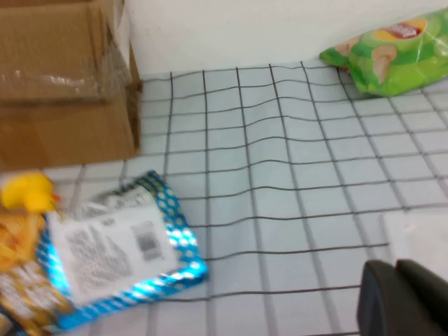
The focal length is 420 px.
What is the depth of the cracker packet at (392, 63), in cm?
54.5
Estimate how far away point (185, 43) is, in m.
0.59
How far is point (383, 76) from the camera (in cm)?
53.7
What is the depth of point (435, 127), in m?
0.51
